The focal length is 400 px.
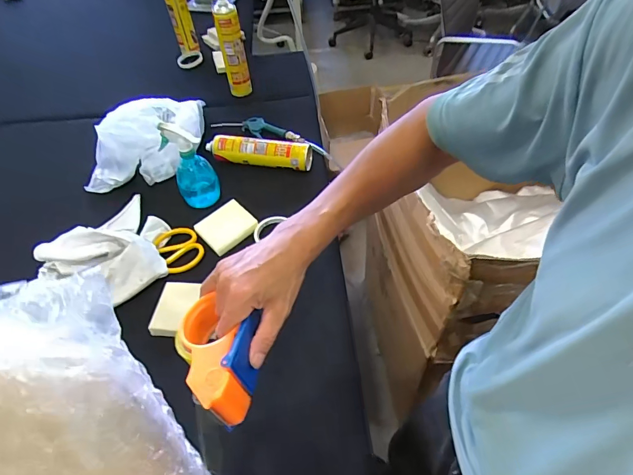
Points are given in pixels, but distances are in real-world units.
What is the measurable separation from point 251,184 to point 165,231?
27.5cm

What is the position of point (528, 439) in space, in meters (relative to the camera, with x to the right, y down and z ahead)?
(0.168, 0.161, 0.317)

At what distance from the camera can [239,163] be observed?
996 millimetres

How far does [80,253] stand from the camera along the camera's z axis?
78.3 cm

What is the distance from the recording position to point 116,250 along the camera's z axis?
78.5 cm

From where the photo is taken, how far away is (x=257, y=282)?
411 mm

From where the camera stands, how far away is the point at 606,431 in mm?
252

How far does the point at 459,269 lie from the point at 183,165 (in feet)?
1.95

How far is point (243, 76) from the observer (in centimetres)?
116.6

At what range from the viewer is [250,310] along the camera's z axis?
0.41m

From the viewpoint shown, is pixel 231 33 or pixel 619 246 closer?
pixel 619 246

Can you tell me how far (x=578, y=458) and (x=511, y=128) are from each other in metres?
0.25

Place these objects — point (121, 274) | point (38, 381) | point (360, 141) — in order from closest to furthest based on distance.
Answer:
point (38, 381), point (121, 274), point (360, 141)

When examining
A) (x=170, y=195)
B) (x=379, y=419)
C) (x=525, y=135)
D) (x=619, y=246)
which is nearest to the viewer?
(x=619, y=246)

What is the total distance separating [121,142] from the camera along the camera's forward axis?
0.91 meters

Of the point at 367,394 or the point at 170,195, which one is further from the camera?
the point at 367,394

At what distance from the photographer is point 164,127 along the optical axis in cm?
80.4

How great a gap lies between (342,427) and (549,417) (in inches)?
14.63

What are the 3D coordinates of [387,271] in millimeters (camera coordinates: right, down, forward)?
(193, 92, 1075)

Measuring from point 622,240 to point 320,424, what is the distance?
0.50 m

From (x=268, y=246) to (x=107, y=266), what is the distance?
47.8cm

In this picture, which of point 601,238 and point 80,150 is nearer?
point 601,238

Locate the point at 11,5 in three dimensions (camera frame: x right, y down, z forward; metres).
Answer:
(-1.373, -1.047, 1.798)
